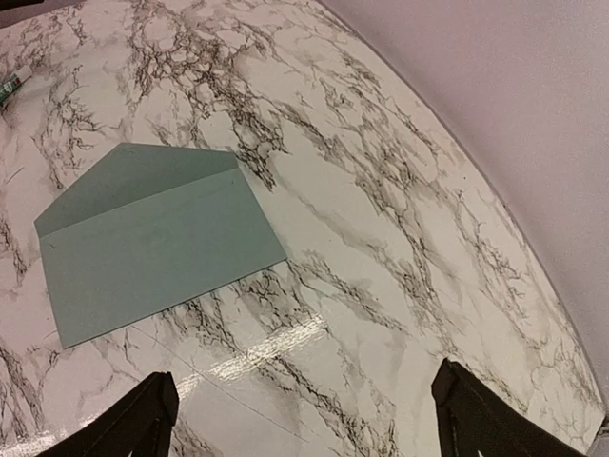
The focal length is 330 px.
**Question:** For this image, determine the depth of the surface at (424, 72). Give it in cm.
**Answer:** about 49.5 cm

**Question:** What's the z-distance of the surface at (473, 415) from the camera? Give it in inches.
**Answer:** about 2.9 in

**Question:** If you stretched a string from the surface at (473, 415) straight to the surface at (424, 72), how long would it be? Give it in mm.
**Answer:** about 555 mm

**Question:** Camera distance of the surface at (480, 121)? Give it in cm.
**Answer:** about 44.3 cm

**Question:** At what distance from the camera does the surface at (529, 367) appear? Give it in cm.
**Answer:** about 31.4 cm

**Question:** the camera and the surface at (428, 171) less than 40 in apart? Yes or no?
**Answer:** yes

